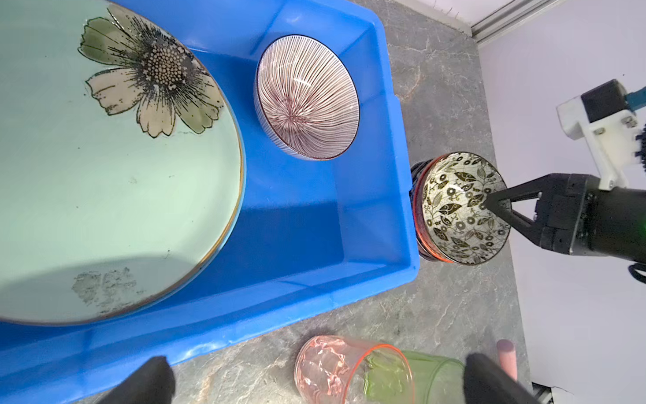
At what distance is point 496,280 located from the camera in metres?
0.561

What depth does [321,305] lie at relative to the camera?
0.215m

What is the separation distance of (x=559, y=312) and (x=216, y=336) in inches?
25.95

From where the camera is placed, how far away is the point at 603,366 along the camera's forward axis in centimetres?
54.4

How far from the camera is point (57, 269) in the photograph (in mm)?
175

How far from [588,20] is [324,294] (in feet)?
2.179

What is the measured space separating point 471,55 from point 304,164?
489 mm

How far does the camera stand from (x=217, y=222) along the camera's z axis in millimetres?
226

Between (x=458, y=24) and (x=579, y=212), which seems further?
(x=458, y=24)

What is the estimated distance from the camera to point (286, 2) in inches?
9.71

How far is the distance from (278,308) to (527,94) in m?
0.640

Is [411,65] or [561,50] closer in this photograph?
[411,65]

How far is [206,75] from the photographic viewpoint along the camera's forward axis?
23.4 cm

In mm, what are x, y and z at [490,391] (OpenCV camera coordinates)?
(45, 48, 82)

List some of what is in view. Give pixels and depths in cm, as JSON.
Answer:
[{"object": "pale green flower plate", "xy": [44, 150], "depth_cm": 18.1}]

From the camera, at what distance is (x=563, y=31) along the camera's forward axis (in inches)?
22.09

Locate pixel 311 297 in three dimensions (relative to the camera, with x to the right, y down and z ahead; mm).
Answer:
(-8, 64, 214)

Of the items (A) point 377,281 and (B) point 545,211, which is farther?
(B) point 545,211
